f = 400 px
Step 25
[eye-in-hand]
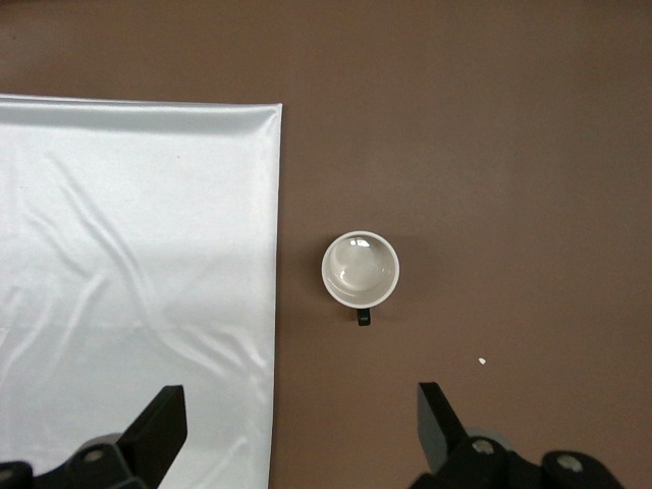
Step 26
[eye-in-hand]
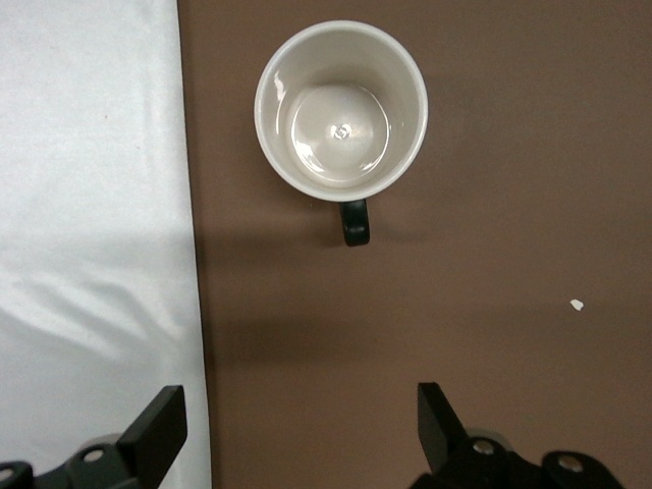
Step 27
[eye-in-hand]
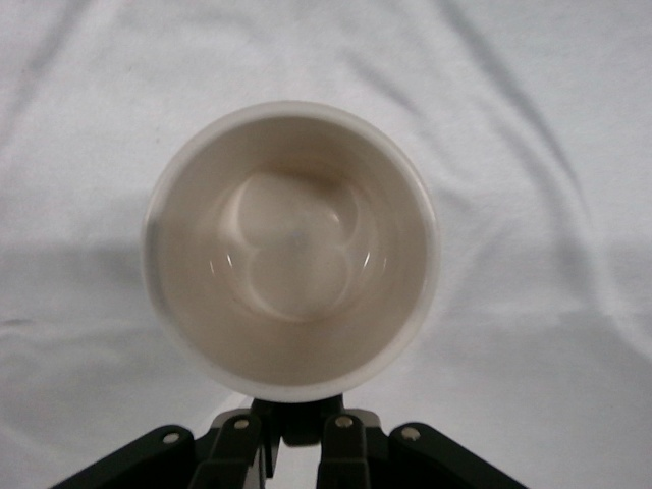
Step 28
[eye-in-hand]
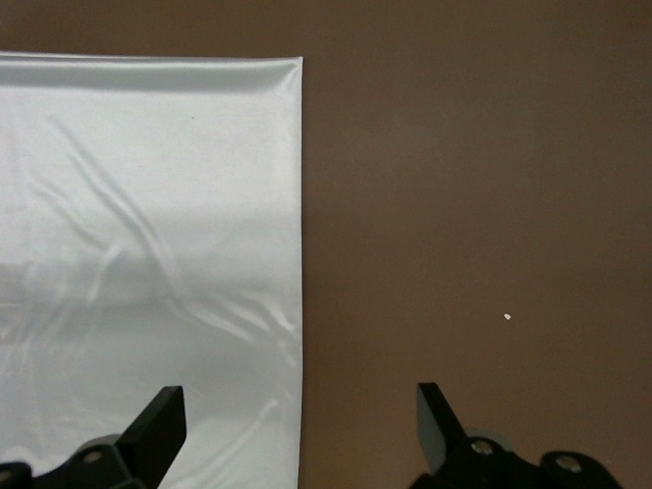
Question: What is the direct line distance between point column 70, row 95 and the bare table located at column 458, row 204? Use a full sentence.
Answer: The 3D distance between point column 70, row 95 and the bare table located at column 458, row 204 comes to 55.2 cm.

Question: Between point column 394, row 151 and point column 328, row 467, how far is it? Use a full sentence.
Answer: The Euclidean distance from point column 328, row 467 to point column 394, row 151 measures 49.8 cm.

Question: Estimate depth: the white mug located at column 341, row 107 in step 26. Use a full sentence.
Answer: Looking through the camera, the white mug located at column 341, row 107 in step 26 is about 29.5 cm away.

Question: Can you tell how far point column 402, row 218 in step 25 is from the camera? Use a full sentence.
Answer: Point column 402, row 218 in step 25 is at a depth of 56.1 cm.

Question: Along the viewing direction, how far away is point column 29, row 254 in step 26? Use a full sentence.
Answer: The camera depth at point column 29, row 254 in step 26 is 32.1 cm.

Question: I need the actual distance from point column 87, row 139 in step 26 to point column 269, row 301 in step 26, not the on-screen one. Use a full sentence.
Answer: From point column 87, row 139 in step 26 to point column 269, row 301 in step 26 it is 19.1 cm.

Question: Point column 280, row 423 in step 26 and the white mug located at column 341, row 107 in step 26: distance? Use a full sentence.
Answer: The direct distance between point column 280, row 423 in step 26 and the white mug located at column 341, row 107 in step 26 works out to 26.6 cm.

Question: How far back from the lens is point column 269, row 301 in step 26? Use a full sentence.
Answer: The photo places point column 269, row 301 in step 26 at a depth of 32.2 cm.

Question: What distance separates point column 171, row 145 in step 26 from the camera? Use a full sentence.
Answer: Seen from the camera, point column 171, row 145 in step 26 lies at a depth of 30.3 cm.

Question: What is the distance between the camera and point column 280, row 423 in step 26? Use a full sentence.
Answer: From the lens, point column 280, row 423 in step 26 is about 33.9 cm away.

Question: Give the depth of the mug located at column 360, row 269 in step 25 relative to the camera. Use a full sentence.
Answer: The camera depth at the mug located at column 360, row 269 in step 25 is 56.8 cm.

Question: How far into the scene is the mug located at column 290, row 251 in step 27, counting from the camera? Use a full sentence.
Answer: In camera coordinates, the mug located at column 290, row 251 in step 27 has a depth of 20.7 cm.

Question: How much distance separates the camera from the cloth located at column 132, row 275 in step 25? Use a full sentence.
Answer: In camera coordinates, the cloth located at column 132, row 275 in step 25 has a depth of 58.3 cm.

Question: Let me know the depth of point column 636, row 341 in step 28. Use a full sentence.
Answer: Point column 636, row 341 in step 28 is at a depth of 58.3 cm.

